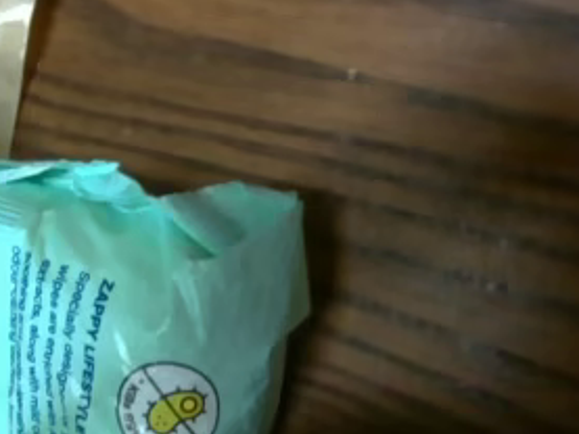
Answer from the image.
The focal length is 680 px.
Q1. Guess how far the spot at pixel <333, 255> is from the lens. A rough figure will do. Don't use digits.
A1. Ten centimetres

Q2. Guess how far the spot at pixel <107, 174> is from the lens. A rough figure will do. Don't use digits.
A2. Nine centimetres

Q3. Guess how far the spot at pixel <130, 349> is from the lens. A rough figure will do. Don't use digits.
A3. Eight centimetres

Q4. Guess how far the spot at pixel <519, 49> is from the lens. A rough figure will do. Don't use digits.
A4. Nine centimetres

